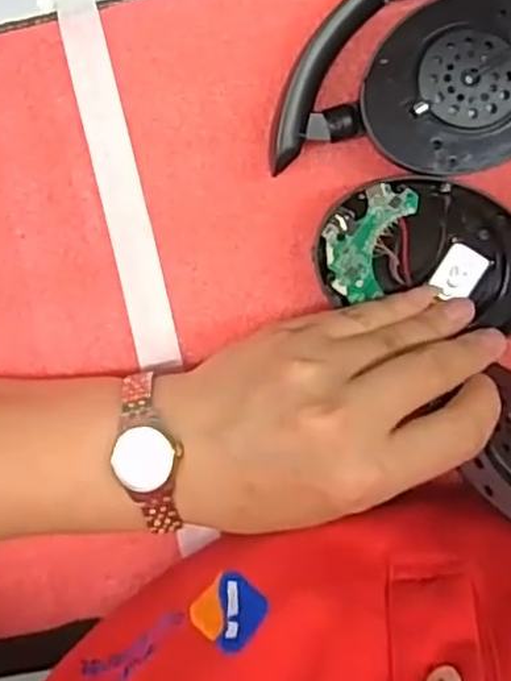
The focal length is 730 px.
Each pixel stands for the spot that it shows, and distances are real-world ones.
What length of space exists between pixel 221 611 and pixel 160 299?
0.417 ft

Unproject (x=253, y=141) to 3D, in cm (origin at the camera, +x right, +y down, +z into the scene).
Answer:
(-0.1, -8.9, 32.0)

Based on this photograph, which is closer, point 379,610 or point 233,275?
point 379,610

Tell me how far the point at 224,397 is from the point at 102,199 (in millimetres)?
110

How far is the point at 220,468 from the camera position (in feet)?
0.923

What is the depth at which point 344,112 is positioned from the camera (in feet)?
0.994

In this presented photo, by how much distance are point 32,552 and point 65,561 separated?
0.015 meters

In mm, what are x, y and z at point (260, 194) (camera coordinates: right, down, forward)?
(2, -66, 326)

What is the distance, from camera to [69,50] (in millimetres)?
312

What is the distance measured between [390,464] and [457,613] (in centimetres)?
5.8

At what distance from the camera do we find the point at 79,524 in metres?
0.297

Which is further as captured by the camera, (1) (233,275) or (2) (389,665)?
(1) (233,275)

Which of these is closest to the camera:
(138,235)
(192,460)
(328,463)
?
(328,463)

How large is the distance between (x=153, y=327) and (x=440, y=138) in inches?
5.89

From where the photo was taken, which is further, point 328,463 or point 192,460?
point 192,460

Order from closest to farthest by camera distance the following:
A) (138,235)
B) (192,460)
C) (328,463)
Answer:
(328,463) < (192,460) < (138,235)

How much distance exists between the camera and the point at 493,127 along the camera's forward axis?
0.963 feet

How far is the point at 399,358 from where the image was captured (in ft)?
0.914

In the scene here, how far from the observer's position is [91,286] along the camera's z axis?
0.334 meters

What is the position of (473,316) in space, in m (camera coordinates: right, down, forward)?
(0.089, -0.012, 0.319)

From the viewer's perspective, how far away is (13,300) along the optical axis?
333 mm

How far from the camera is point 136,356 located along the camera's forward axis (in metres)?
0.339

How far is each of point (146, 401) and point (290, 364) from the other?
0.064m
